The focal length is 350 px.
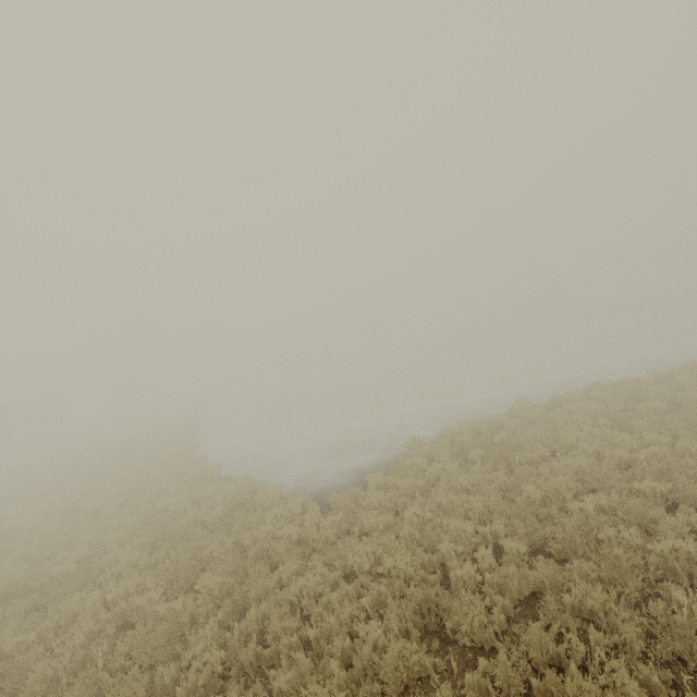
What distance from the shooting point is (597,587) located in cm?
466

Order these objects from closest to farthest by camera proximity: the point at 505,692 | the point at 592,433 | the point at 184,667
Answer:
the point at 505,692 → the point at 184,667 → the point at 592,433

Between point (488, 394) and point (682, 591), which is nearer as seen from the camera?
point (682, 591)

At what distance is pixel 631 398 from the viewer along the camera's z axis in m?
11.5

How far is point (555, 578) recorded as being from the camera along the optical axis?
17.0ft

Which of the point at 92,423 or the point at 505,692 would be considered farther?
the point at 92,423

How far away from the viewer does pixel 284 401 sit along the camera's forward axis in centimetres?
3403

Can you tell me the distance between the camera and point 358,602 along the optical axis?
6.04 meters

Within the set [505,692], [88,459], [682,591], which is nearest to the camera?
[505,692]

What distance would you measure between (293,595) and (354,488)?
3.73 meters

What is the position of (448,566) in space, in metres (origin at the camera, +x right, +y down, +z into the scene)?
(1.78, 3.89, 6.21)

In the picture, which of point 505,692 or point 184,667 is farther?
point 184,667

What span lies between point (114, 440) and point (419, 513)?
29.3 meters

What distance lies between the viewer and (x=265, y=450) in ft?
58.1

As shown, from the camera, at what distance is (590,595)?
15.5 ft

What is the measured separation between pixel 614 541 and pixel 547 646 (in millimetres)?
2369

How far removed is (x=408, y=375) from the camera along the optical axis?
33344 mm

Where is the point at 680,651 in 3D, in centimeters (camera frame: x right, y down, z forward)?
(382, 349, 401)

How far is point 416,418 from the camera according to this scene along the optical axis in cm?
1706
